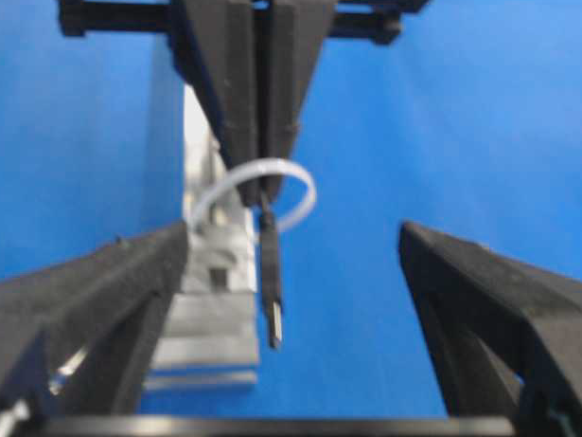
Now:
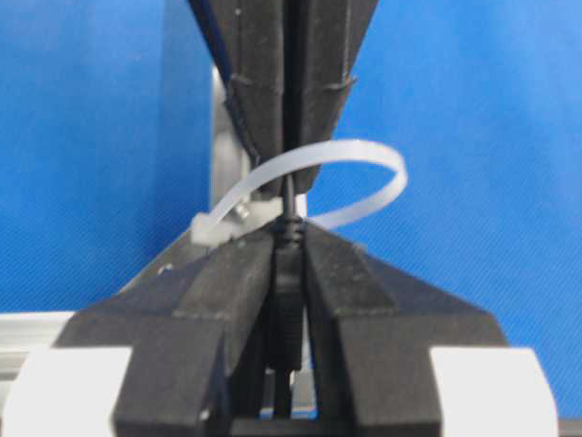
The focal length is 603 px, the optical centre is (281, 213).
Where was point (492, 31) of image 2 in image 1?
[397, 109]
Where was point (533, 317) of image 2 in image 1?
hidden
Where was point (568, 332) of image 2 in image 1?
hidden
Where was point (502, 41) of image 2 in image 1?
[405, 115]
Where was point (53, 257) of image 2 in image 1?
hidden
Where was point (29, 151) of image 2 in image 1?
[41, 200]
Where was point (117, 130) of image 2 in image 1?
[111, 183]
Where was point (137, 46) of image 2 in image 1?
[126, 124]
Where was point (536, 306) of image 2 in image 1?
hidden
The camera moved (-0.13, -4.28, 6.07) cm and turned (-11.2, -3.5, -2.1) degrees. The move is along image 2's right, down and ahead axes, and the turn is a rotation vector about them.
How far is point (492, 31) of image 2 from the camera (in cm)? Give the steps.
In image 1: (397, 109)
Lens distortion: small
Corrected for the turn = (397, 109) rotated by (11.2, 3.5, 2.1) degrees = (450, -15)
Shift in y = -15 − 31 = -46 px
Pixels from centre = -15 − 213 = -228 px
Depth = (focal length × move down − pixels from centre × move ahead) / shift = (603 × (-4.28) − (-228) × 6.07) / (-46) = (-2580.84 − (-1383.96)) / (-46) = -1196.88 / (-46) = 26.0 cm
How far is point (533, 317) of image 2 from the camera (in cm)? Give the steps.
In image 1: hidden, so can't triangulate
Depth ≈ 20.4 cm
